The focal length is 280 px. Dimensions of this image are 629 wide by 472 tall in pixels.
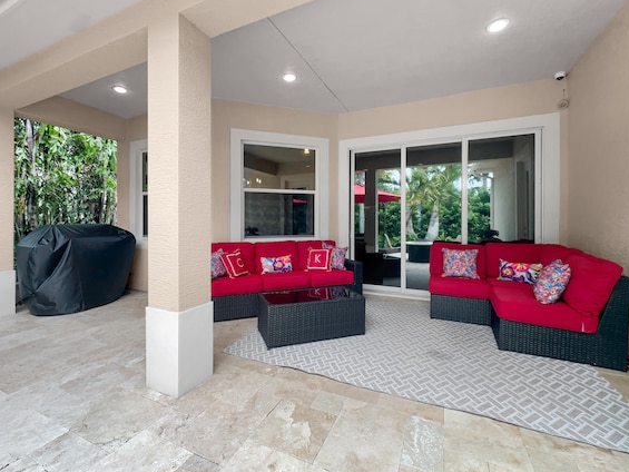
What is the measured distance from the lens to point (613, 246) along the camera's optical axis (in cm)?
261

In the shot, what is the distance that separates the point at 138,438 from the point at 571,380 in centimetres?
289

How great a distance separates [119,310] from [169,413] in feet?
8.18

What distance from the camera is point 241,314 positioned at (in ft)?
10.9

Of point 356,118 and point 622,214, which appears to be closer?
point 622,214

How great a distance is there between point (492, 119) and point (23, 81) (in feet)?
17.4

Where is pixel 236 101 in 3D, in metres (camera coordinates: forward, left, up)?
(4.09, 1.17, 2.00)

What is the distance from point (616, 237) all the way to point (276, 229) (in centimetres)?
382

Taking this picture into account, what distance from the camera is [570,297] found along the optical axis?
8.13 ft

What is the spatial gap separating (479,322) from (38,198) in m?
6.33

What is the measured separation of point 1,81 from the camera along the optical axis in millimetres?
2740

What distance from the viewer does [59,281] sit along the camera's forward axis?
3271 mm

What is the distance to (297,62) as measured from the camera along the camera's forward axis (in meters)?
3.06

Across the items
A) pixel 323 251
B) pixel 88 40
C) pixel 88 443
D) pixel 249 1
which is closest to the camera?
pixel 88 443

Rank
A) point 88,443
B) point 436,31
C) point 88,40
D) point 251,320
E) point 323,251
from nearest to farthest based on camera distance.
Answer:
point 88,443 → point 88,40 → point 436,31 → point 251,320 → point 323,251

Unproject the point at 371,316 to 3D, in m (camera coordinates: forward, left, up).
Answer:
(3.48, -0.68, -0.98)

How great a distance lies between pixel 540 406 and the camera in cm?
185

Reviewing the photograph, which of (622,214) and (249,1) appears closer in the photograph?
(249,1)

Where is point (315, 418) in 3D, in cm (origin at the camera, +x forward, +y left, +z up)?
(167, 0, -106)

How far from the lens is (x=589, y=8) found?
2360mm

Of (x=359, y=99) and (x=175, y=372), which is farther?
(x=359, y=99)

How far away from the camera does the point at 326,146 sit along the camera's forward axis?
4.59 m

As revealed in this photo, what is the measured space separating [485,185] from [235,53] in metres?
3.62
